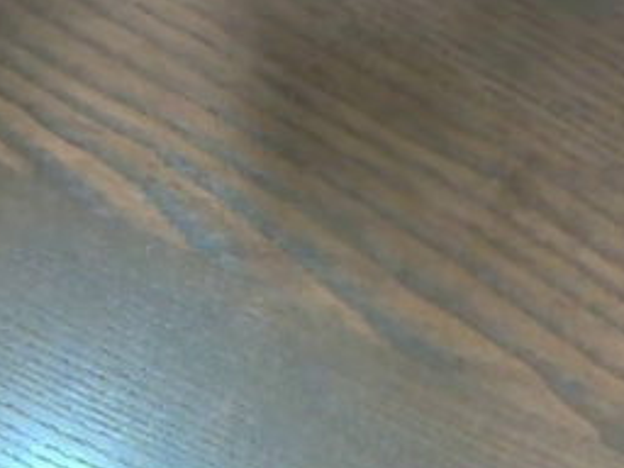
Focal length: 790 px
Along the viewing direction, how far away is the surface at (x=335, y=283) in centimeters? Number only.
Answer: 27.8
Please report the distance between the lens and the surface at (x=57, y=330). Give it in centimeters. Number only.
Answer: 26.9
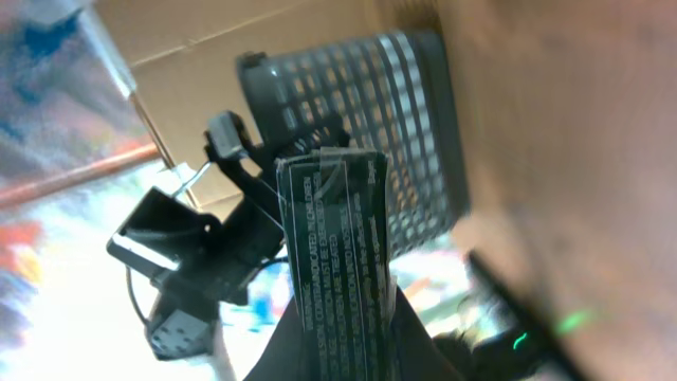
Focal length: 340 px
Along the viewing direction, how far away is the surface at (x=445, y=301) in centimeters? Number only.
Answer: 113.2
Please report the distance between the lens and the surface at (x=153, y=347). Give it in centimeters. Number only.
Answer: 32.4
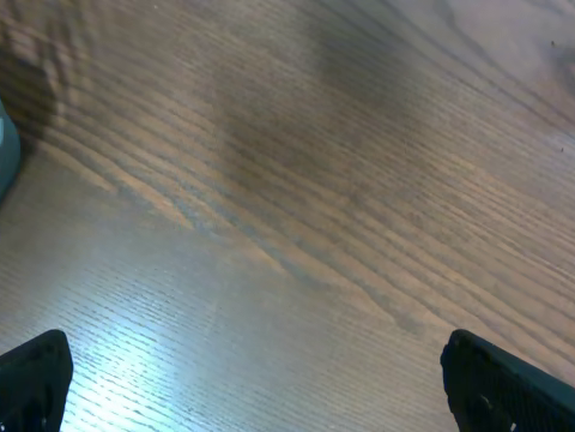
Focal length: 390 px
Along the viewing direction, how far away is the surface at (x=78, y=102) in centimeters? Number only.
Answer: 26.2
Please report the distance between the lens and the surface at (x=483, y=147). Give it in centimeters. Number only.
Answer: 31.3
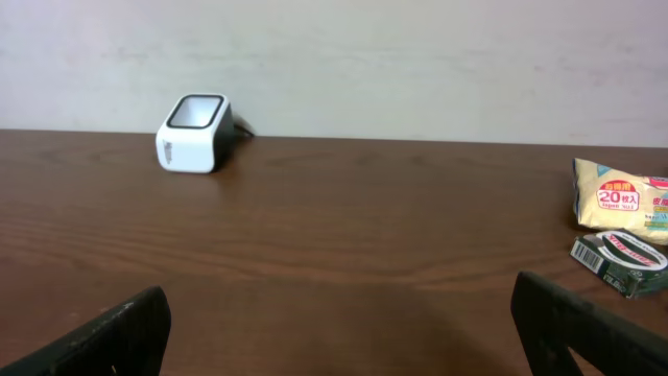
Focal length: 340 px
Along the viewing direction, how far away is the surface at (x=68, y=78) in centimeters? Number only.
Answer: 61.3
Please report the distance between the lens and the surface at (x=432, y=98). Give it in centimeters. Number only.
Answer: 57.9
